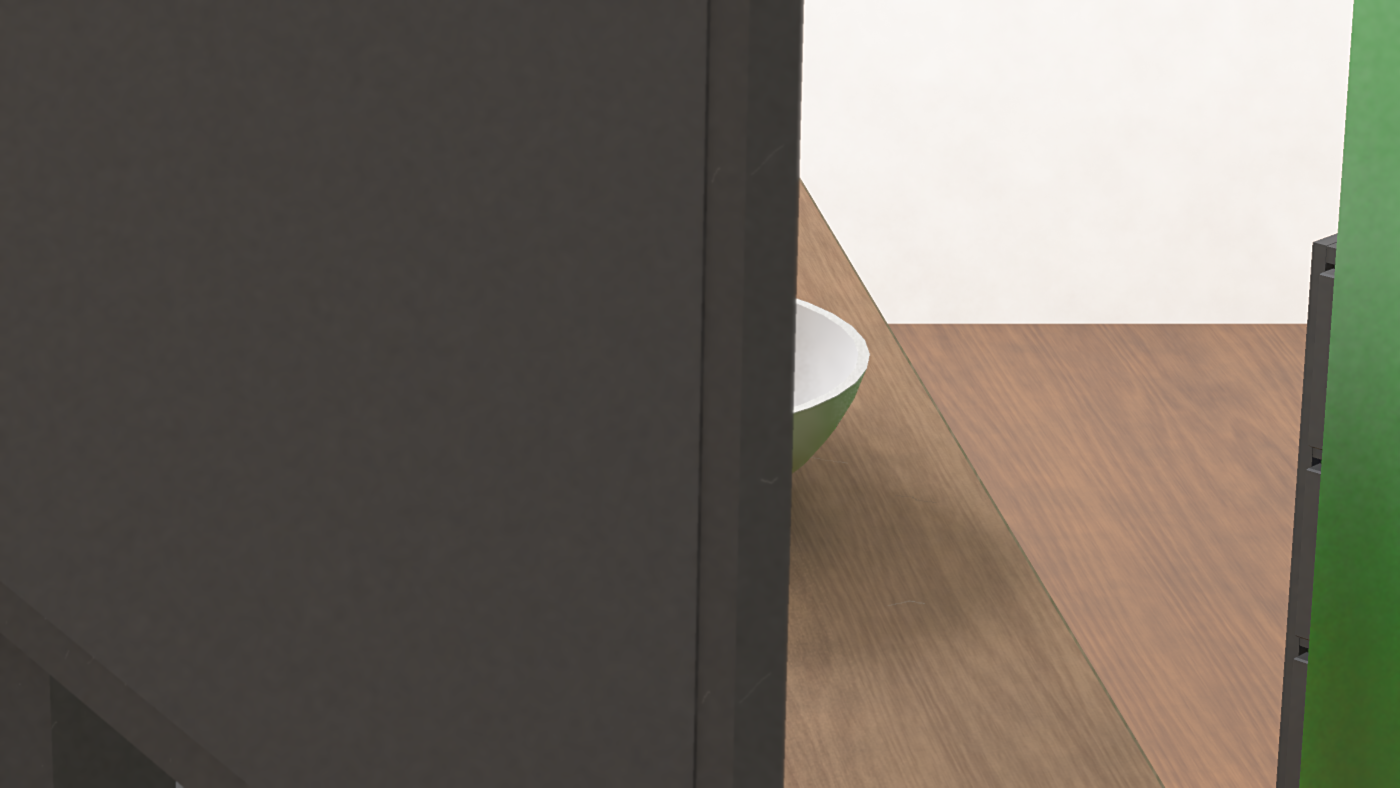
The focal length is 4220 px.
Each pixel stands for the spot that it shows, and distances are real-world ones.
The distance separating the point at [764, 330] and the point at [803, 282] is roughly 789mm.
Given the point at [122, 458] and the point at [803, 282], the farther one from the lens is the point at [803, 282].
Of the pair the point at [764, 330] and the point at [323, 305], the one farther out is the point at [323, 305].
